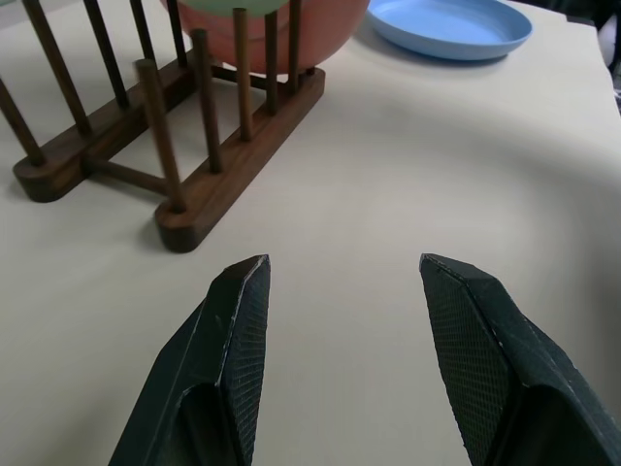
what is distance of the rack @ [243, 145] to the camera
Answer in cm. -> 24.5 cm
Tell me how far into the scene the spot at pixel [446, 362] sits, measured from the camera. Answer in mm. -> 87 mm
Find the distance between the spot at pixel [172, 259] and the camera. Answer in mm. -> 203 mm
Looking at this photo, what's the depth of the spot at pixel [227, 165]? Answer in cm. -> 23.1 cm
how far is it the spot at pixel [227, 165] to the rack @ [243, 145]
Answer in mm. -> 22 mm
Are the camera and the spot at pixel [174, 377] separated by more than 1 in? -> yes
